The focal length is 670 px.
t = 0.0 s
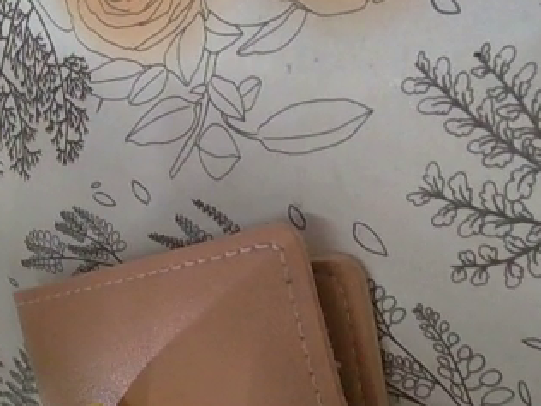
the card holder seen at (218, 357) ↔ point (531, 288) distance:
2.0 inches
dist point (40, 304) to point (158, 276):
1.4 inches
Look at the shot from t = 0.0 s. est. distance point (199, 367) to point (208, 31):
2.3 inches
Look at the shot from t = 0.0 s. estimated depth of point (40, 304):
5.4 inches
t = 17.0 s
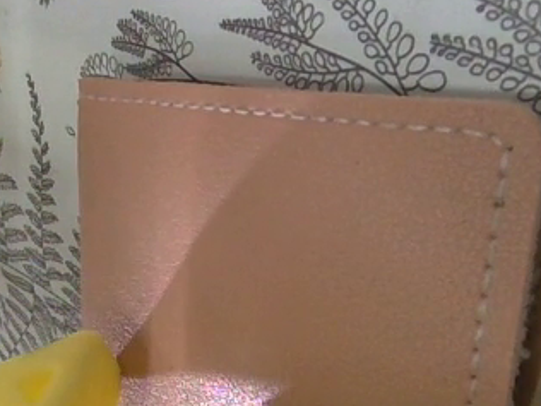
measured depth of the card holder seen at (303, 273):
3.3 inches
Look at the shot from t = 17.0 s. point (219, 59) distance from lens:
4.0 inches
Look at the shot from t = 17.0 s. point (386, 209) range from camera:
3.0 inches
